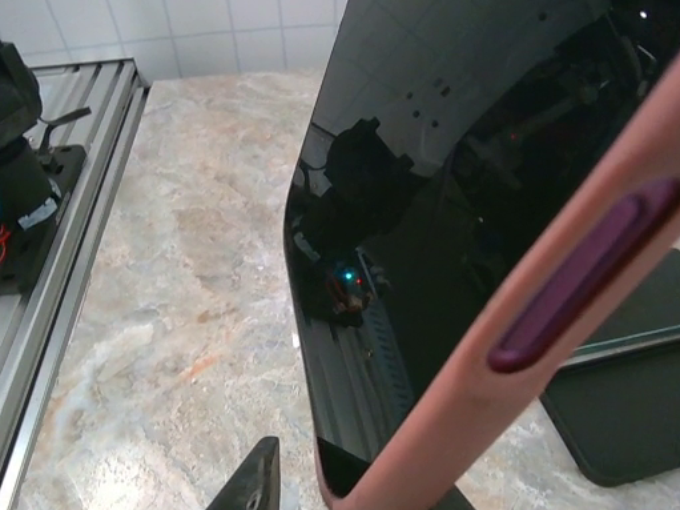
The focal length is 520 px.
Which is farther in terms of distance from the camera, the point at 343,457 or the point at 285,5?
the point at 285,5

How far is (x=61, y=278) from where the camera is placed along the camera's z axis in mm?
411

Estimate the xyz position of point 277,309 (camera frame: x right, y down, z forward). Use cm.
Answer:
(-4.6, 4.0, 37.8)

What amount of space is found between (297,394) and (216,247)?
6.18 inches

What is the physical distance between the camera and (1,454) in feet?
0.990

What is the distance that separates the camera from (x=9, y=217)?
0.426 meters

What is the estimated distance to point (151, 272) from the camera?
1.342 ft

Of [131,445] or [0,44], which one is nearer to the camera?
[131,445]

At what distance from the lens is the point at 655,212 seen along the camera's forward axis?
0.039m

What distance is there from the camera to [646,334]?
344mm

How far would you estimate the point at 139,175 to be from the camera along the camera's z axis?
504mm

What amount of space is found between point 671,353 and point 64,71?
73.5cm

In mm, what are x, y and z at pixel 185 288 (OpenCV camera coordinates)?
(-118, 26, 395)

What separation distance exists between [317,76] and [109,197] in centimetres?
29.5

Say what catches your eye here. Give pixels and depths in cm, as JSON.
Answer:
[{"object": "salmon phone case", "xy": [588, 220], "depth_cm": 4.1}]

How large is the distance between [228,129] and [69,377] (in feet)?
1.028

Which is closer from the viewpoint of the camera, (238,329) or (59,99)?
(238,329)

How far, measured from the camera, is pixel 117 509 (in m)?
0.278
